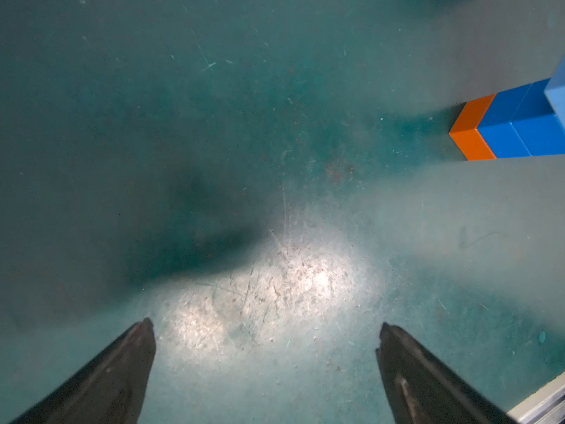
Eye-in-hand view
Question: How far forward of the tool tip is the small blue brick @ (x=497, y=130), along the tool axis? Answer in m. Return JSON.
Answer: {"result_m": 0.091}

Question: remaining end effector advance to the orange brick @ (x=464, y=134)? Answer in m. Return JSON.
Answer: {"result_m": 0.110}

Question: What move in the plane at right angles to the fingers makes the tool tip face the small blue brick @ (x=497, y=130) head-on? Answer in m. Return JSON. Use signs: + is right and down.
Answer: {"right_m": 0.146, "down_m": -0.061}

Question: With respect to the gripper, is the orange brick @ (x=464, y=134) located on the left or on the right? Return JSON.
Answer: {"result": "right"}

